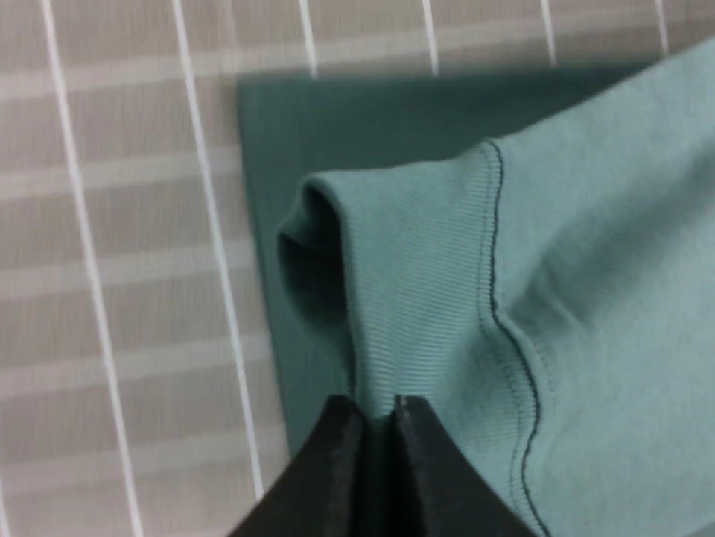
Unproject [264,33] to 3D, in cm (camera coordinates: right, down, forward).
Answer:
(-3.6, -9.1, 26.1)

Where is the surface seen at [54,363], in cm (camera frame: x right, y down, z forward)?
(-11.4, 3.6, 25.4)

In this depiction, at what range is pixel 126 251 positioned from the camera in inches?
10.07

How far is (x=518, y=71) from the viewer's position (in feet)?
0.880

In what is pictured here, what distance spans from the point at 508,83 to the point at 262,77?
0.318ft

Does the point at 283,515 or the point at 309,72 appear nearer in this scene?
the point at 283,515

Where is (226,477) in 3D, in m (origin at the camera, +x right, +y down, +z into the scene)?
(-0.051, 0.081, 0.259)

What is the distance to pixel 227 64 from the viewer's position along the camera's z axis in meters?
0.260

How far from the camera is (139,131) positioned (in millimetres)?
257

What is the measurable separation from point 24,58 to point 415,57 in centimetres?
14.8

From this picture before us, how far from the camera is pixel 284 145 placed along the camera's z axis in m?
0.261

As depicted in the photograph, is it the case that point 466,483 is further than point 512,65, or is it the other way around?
point 512,65

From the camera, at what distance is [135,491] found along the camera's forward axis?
257 mm

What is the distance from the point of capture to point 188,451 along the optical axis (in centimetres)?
25.8

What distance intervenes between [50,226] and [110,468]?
94 mm

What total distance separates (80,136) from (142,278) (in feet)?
0.191

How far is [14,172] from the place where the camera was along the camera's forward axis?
253mm

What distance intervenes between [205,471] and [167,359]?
46 mm

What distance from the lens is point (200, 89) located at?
25.9 centimetres

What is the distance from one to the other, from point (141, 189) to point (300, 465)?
0.626 feet
